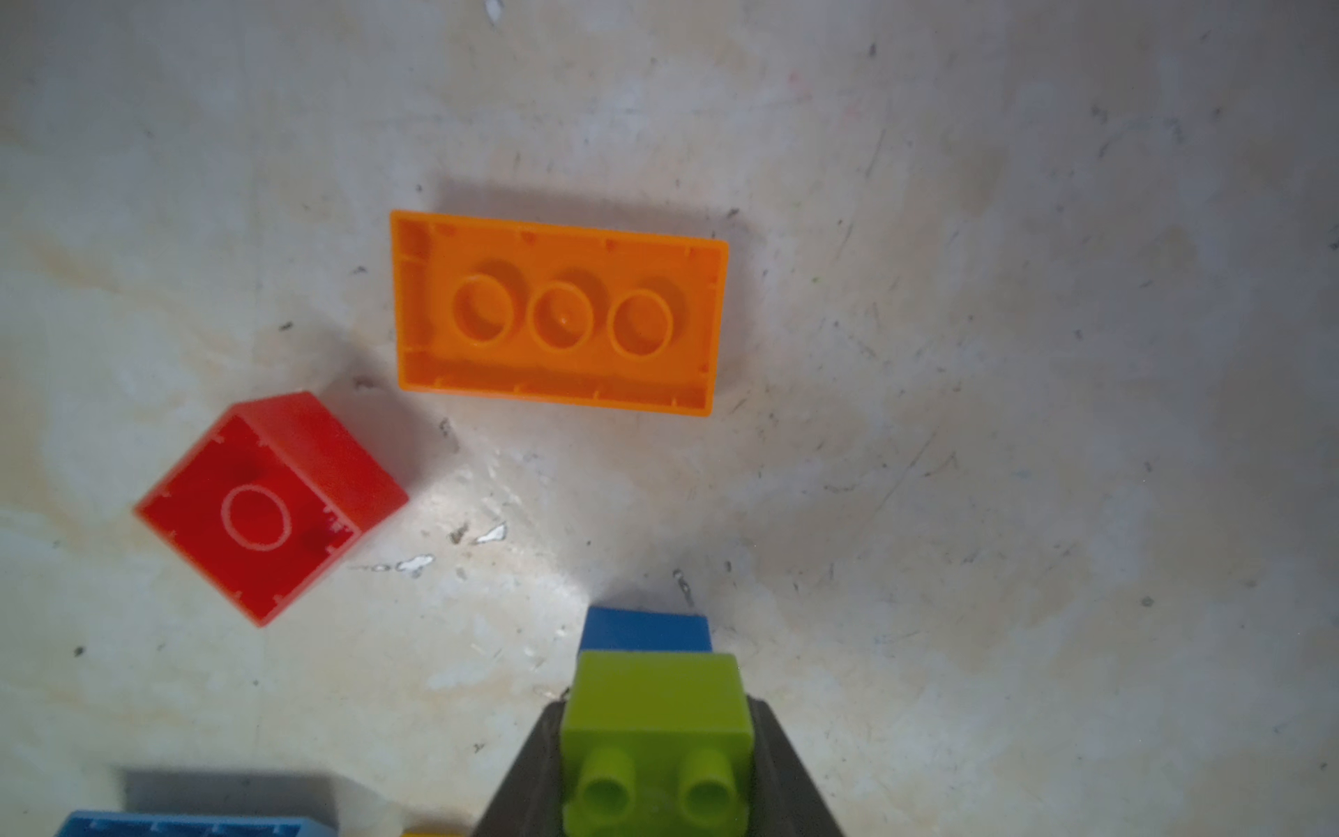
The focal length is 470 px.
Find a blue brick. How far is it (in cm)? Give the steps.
Location: (644, 630)
Endpoints: (583, 628), (709, 629)
Span in the image = √((709 - 583)² + (629 - 628)²) = 126 px
True span ≈ 3.1 cm
Distance = focal length × true span / span in the image = 470 × 3.1 / 126 = 11.6 cm
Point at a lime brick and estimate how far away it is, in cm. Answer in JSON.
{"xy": [654, 699], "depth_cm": 7.5}
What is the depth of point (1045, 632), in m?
0.12
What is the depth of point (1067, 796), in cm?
13.5
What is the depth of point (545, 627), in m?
0.12
